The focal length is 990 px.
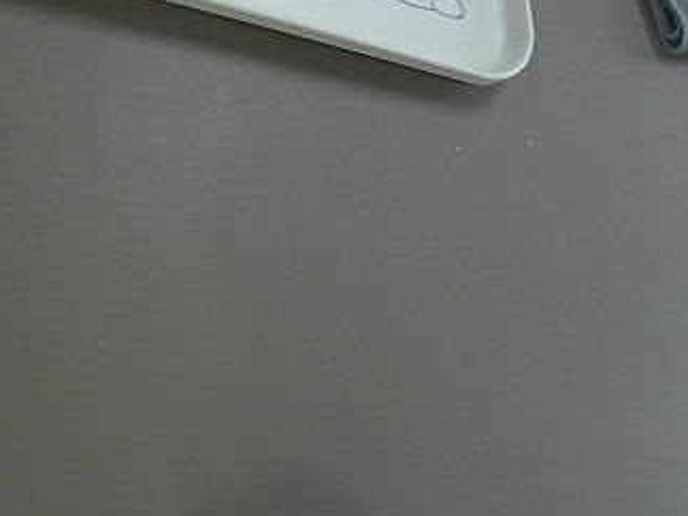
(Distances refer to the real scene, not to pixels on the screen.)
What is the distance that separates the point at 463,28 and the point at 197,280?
18.3 cm

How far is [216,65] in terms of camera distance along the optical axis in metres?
0.365

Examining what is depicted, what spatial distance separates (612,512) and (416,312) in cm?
11.4

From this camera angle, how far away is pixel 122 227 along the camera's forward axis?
32.5 centimetres

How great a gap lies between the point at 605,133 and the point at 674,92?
0.065 metres

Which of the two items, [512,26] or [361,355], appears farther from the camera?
[512,26]

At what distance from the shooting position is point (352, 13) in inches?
16.05

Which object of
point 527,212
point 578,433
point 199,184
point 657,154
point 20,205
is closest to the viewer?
point 20,205

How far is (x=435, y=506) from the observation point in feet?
1.153

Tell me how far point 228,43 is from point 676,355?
238mm

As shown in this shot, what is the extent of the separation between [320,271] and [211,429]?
7.4cm

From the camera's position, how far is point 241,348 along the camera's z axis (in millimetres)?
332

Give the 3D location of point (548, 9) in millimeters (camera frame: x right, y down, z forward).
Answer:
(98, -119, 477)

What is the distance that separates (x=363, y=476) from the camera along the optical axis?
34.0 cm

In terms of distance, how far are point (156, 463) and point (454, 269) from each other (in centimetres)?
14.7

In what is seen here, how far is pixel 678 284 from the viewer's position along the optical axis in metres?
0.459

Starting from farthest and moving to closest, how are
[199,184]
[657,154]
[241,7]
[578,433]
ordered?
1. [657,154]
2. [578,433]
3. [241,7]
4. [199,184]

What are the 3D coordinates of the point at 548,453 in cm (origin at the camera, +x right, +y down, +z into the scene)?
(8.0, 7.6, 38.6)

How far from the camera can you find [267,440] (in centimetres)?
32.6

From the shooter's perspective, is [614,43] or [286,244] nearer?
[286,244]

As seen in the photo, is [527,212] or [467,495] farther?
[527,212]

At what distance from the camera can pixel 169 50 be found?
357 millimetres

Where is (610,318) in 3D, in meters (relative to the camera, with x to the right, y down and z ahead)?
(0.115, 0.026, 0.429)
